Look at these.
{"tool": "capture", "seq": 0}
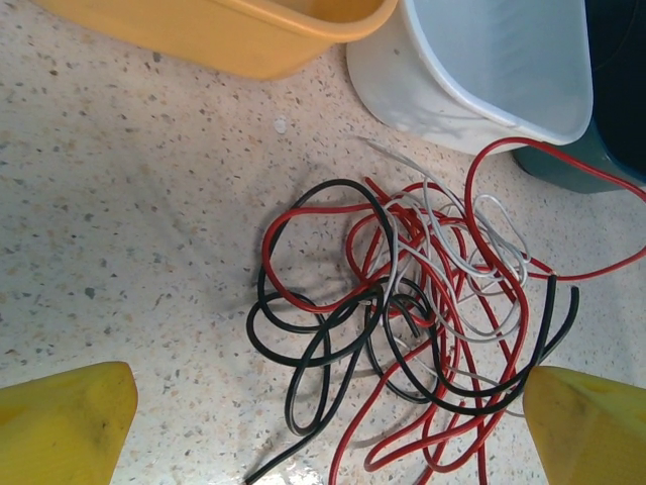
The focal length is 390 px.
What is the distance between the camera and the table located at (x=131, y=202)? 6.2 in.
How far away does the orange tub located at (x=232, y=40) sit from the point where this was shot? 5.8 in.
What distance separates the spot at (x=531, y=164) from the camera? 12.1 in.
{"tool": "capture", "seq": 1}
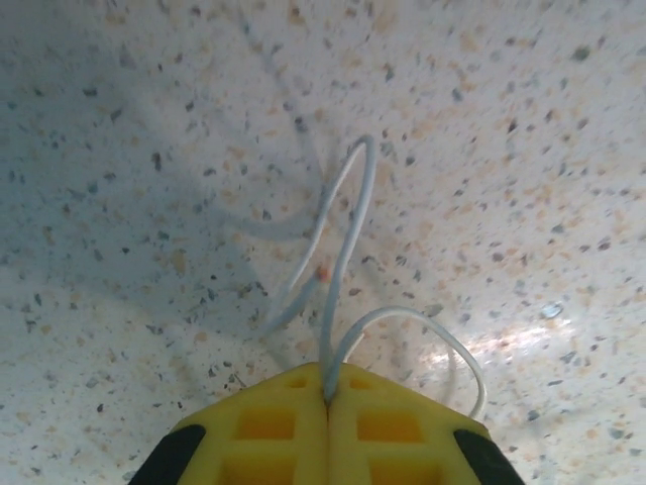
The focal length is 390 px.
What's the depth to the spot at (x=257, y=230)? 3.8 in.
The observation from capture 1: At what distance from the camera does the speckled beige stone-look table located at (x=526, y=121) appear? 3.7 in.
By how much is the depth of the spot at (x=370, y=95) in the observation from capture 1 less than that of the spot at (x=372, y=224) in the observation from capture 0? 5.3 in.
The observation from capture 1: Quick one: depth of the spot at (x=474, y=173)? 3.7 in.
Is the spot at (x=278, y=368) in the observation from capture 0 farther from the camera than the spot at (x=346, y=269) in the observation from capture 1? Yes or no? Yes.
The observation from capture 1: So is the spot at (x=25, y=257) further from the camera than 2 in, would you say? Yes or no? Yes.
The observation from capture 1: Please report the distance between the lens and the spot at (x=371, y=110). 3.6 in.
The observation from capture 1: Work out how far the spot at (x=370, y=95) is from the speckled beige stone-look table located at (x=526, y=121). 1.5 in.
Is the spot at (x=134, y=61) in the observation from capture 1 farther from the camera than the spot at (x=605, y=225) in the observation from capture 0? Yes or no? No.
